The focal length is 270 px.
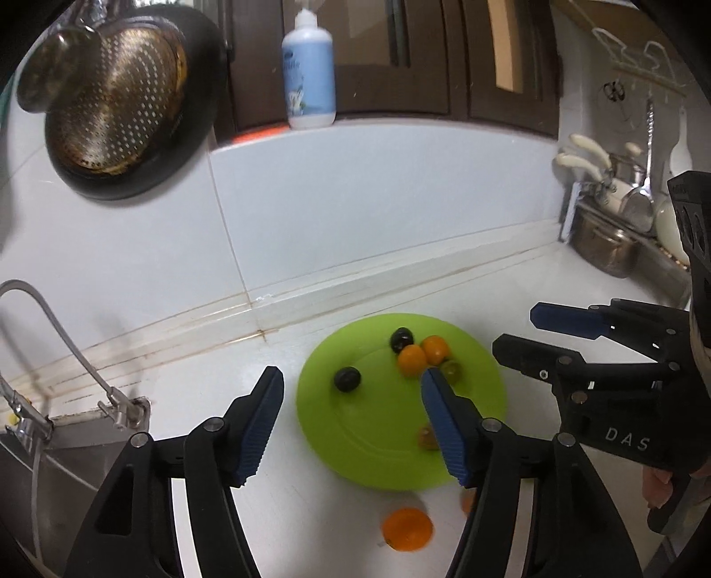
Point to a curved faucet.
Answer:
(53, 320)

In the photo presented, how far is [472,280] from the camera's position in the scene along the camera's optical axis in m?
0.430

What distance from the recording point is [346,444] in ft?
0.736

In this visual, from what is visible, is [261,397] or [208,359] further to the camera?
[208,359]

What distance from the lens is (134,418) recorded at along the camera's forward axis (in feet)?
0.823

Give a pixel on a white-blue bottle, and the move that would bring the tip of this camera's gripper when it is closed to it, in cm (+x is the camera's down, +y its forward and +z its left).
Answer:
(309, 75), offset (-27.9, 8.7, 4.5)

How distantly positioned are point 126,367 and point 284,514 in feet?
1.042

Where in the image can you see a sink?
(66, 449)

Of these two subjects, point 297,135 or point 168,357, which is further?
point 168,357

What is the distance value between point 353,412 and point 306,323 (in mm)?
159

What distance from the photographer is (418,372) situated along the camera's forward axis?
0.906ft

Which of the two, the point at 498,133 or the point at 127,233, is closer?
the point at 127,233

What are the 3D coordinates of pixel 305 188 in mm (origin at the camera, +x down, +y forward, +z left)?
(-130, 292, 54)

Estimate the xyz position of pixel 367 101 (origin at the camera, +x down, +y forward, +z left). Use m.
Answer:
(-0.282, 0.308, -0.021)

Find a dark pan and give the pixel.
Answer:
[119, 106]

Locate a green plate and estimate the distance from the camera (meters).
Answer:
(368, 449), 0.222 meters

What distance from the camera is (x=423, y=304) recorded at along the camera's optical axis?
391mm

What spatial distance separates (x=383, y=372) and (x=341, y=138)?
269 mm

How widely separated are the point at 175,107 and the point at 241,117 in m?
0.126

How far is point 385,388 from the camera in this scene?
28.0 centimetres

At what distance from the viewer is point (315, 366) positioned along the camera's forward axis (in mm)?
292

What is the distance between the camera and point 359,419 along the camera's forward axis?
252 millimetres
